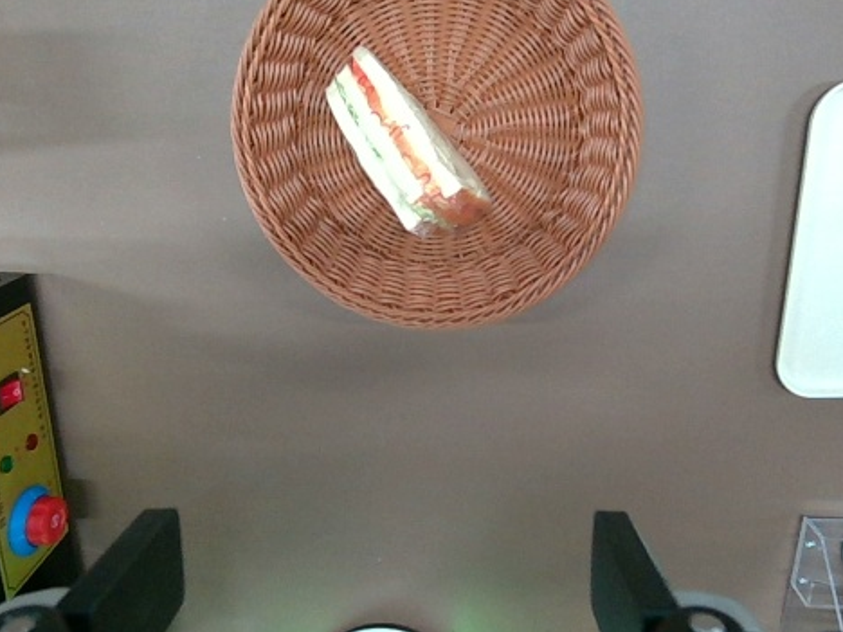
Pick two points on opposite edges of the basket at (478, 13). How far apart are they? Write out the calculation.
Real size ≈ 28.9 cm
Opposite edges: (233, 117), (640, 117)
Size in pixels = 640 − 233 = 407 px
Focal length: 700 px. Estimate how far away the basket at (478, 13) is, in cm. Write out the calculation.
Distance = focal length × real size / size in pixels = 700 × 28.9 / 407 = 49.7 cm
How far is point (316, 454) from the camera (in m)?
0.648
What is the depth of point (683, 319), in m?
0.597
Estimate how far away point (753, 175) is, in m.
0.557
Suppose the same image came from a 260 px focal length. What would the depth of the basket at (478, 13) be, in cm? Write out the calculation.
Distance = focal length × real size / size in pixels = 260 × 28.9 / 407 = 18.5 cm
